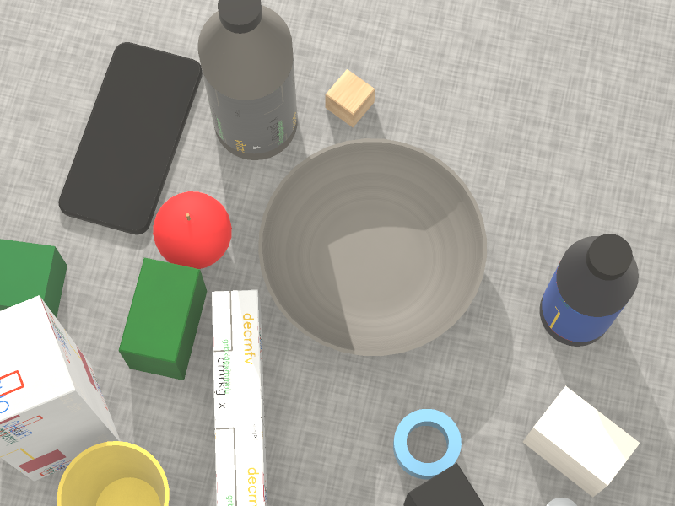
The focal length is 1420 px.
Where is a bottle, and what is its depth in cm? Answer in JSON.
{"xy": [249, 78], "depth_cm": 101.8}
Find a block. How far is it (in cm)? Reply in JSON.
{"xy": [163, 319], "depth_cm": 105.6}
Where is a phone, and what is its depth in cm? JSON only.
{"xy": [131, 138], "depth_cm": 115.8}
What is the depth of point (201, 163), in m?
1.16
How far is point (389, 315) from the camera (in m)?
1.12
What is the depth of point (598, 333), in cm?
108.3
